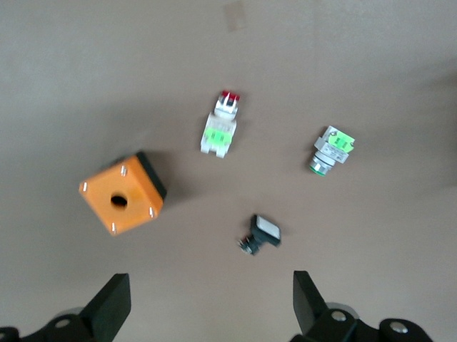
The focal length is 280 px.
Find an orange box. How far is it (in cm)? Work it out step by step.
Pixel: (126, 195)
Endpoints: (95, 212), (158, 179)
Size in the image = √((158 − 95)² + (212 − 179)²) = 71 px
True size ≈ 9.2 cm
Distance from the camera = focal length × true size ÷ size in the image = 280 × 9.2 ÷ 71 = 36.3 cm
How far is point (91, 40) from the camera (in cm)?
33.1
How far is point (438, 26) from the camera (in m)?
0.330
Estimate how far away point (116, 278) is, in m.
0.143
